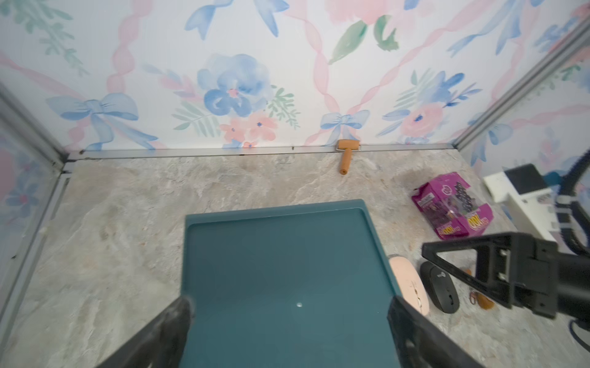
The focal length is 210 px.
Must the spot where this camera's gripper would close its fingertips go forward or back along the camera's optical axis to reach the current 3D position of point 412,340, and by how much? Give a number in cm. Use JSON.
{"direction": "back", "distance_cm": 1.8}

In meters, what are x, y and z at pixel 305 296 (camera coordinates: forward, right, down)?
(0.185, 0.013, 0.091)

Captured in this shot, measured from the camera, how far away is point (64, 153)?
44.4 centimetres

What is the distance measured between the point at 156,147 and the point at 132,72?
0.566 feet

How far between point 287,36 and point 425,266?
0.527 metres

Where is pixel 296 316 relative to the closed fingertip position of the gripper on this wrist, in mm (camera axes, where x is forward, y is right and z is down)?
(81, 5, 53)

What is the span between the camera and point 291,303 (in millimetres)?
180

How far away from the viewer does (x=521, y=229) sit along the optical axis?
0.229 m

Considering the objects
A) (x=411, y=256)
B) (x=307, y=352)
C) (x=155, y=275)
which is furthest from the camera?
(x=411, y=256)

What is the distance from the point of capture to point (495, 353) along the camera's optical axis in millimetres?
401

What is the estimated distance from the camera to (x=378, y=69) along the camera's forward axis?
479 mm

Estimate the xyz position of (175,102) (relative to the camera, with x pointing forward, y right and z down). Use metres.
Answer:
(0.433, -0.243, -0.167)

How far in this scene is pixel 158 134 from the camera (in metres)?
0.480

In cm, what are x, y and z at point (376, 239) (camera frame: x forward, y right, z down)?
(22.4, 9.3, 5.4)

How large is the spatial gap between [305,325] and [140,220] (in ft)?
1.250

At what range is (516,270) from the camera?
7.53 inches

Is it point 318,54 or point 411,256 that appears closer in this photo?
point 318,54

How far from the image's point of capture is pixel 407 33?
16.93 inches

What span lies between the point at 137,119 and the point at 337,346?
525 millimetres

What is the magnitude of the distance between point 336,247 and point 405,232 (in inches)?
14.80

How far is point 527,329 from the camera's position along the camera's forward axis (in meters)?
0.438

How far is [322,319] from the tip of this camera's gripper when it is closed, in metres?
0.105

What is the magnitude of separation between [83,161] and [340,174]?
59.2 cm

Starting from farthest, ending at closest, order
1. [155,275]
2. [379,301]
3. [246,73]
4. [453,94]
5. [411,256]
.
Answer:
[453,94] → [411,256] → [246,73] → [155,275] → [379,301]

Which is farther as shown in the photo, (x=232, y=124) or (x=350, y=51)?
(x=232, y=124)

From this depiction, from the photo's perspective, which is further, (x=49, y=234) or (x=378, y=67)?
(x=378, y=67)

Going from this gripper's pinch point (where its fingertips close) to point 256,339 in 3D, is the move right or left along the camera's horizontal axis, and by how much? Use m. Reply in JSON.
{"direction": "left", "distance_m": 0.027}
